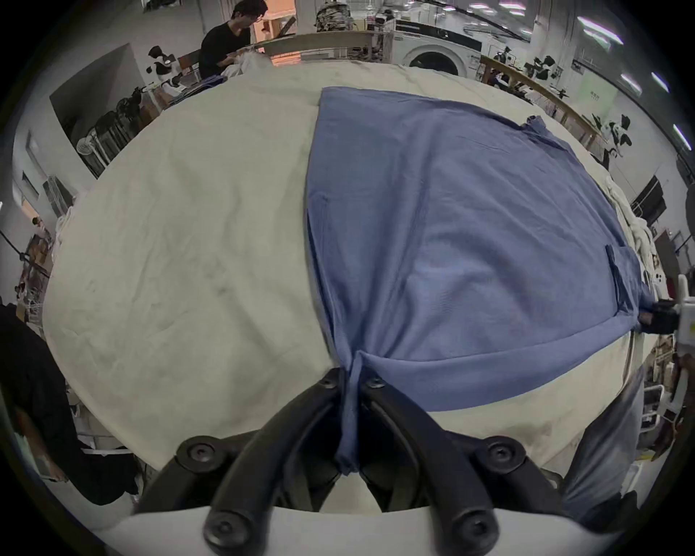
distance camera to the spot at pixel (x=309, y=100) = 25 cm.
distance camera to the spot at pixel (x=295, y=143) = 20 cm.
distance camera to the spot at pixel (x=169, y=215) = 16 cm.
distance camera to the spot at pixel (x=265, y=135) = 20 cm.
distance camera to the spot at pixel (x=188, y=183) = 17 cm.
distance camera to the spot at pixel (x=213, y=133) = 22 cm.
